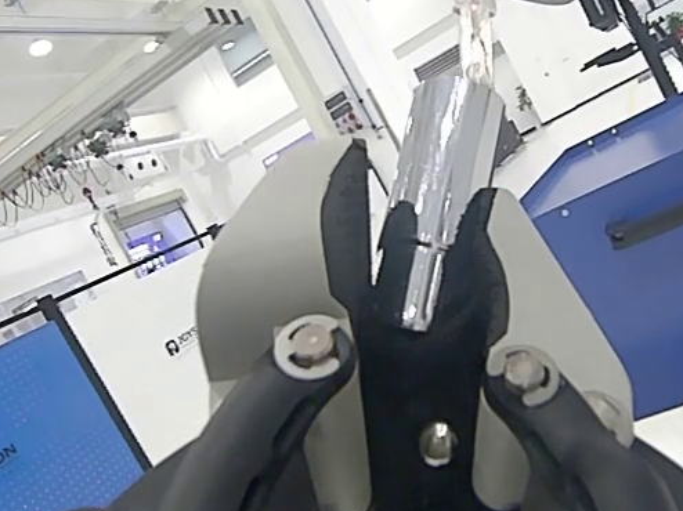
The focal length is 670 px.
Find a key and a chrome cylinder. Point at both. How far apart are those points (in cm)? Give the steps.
Key: pixel (473, 24), depth ≈ 15.0 cm
Chrome cylinder: pixel (437, 155), depth ≈ 12.6 cm
Offset in the image plane ≈ 3.3 cm
Depth offset = 15.0 - 12.6 = 2.4 cm
Total distance = sqrt(offset in the image plane^2 + depth offset^2) = sqrt(3.3^2 + 2.4^2) = 4.1 cm
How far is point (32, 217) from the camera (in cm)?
685.0
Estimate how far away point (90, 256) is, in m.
7.088
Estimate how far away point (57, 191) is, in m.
6.934
